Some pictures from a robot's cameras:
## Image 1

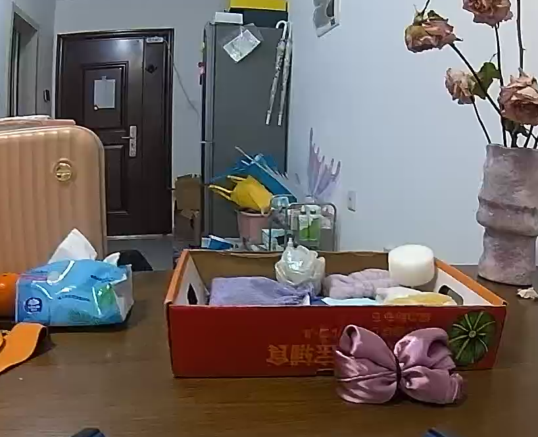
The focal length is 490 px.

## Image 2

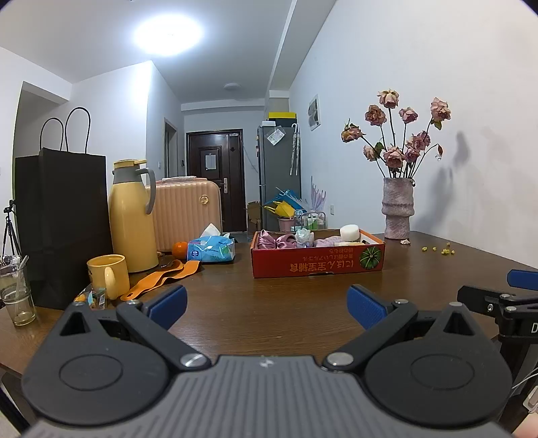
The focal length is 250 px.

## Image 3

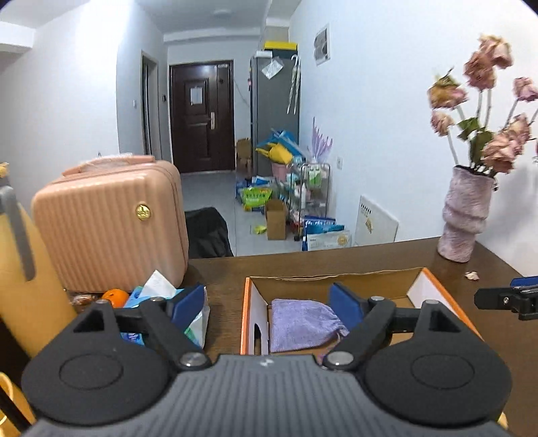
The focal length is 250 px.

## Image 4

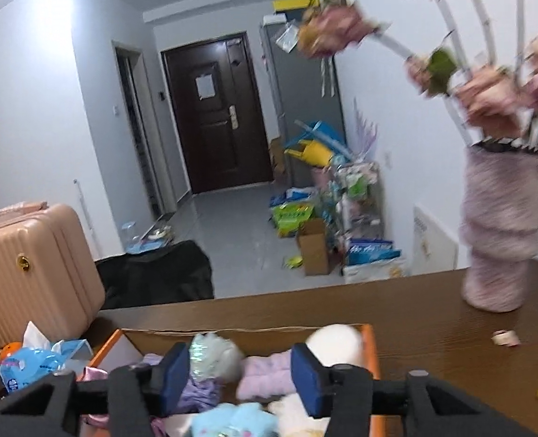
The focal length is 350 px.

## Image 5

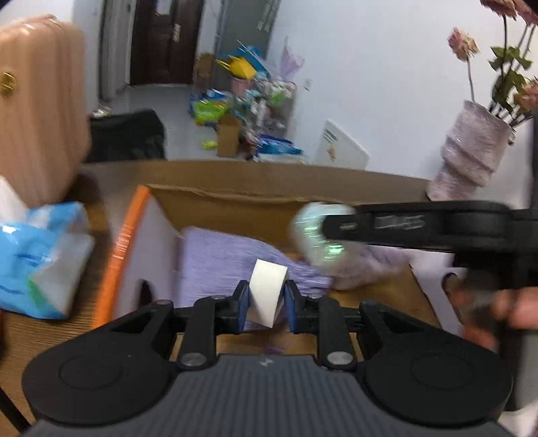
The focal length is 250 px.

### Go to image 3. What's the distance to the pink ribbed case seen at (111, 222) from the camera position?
35.4 centimeters

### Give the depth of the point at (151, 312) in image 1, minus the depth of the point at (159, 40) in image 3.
-235.5 centimeters

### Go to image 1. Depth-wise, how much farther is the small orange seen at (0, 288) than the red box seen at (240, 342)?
12.5 centimeters

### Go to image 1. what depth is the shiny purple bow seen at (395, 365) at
38.1 centimeters

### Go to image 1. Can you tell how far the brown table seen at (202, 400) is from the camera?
38.2 centimeters

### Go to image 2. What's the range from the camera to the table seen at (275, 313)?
40.7 centimeters

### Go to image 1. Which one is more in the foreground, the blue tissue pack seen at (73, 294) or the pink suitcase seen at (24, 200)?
The blue tissue pack

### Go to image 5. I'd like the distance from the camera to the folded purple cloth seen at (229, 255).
19.6 centimeters

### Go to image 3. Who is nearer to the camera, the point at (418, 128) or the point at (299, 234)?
The point at (418, 128)

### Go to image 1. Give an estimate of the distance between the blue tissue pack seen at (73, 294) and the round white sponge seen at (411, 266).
39.9 centimeters

